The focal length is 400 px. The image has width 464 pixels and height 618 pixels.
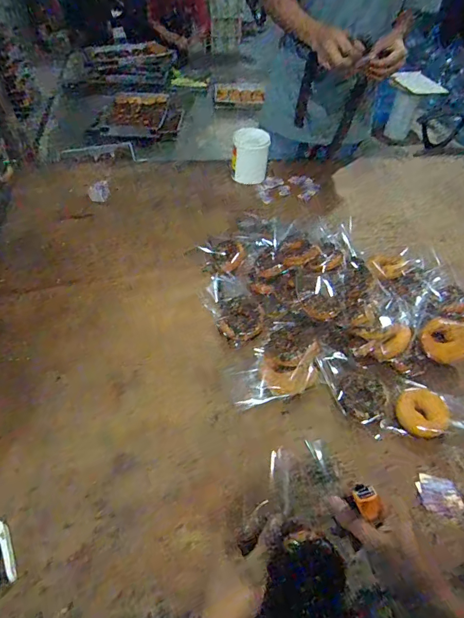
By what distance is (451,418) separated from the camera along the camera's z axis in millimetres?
730

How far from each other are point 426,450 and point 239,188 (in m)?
0.898

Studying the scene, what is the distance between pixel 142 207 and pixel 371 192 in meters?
0.714

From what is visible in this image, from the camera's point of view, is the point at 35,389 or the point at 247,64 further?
the point at 247,64

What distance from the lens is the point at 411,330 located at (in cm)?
81.5

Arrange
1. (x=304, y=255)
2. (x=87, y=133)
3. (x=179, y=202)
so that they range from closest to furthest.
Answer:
1. (x=304, y=255)
2. (x=179, y=202)
3. (x=87, y=133)

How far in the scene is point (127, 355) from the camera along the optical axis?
0.817 metres

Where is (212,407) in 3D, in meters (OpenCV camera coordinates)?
(-0.035, 0.176, 0.724)

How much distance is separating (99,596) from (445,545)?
0.502 metres

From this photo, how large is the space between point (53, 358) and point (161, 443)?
11.81 inches

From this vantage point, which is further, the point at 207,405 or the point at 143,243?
the point at 143,243

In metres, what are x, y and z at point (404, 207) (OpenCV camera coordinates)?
(0.534, -0.313, 1.252)

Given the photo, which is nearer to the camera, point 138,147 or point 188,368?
point 188,368

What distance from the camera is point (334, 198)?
120.4 centimetres

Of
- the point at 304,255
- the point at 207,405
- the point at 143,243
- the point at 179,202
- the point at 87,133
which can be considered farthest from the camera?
the point at 87,133

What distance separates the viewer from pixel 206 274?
961mm

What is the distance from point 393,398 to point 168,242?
2.177ft

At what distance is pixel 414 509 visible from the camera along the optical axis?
639 mm

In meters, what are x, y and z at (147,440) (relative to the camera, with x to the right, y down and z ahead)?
(-0.143, 0.223, 0.685)

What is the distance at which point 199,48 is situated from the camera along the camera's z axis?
4.409 feet

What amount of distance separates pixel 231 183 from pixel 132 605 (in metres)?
1.086

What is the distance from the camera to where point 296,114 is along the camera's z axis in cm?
134.1

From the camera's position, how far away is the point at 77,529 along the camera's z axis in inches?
23.52
